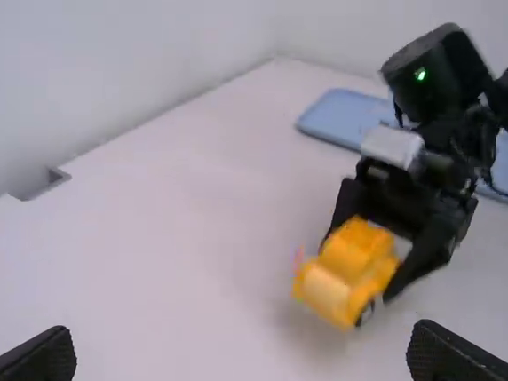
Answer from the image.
left/right distance from the fingertips to the taxi About 7.9 centimetres right, I think.
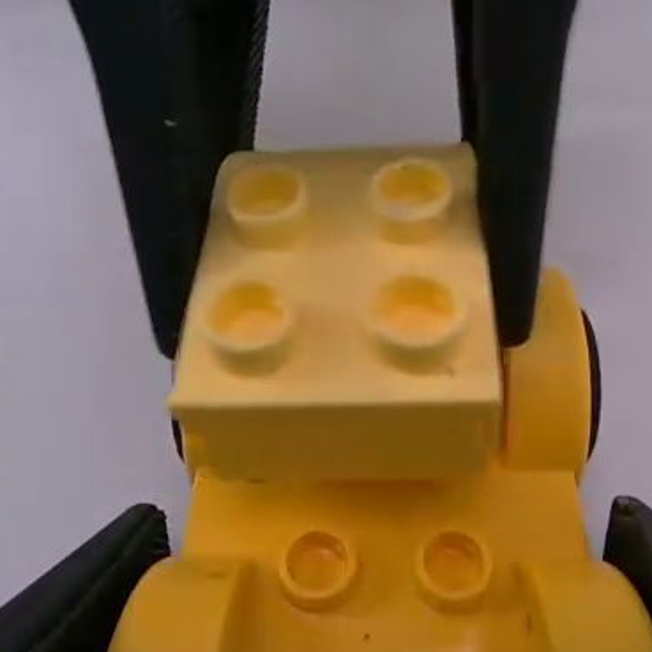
left/right distance from the fingertips to the pale yellow brick at column 343, row 334 About 0.4 centimetres left, I think.
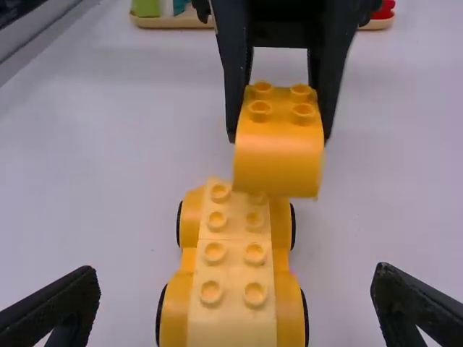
left/right distance from the fingertips to the held block at column 278, row 148 About 1.6 centimetres right, I think.
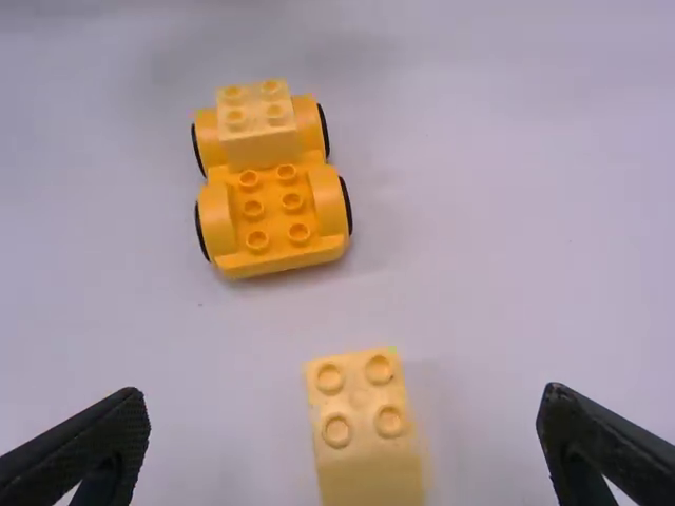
left/right distance from the fingertips to the wheeled chassis About 2.6 centimetres left, I think.
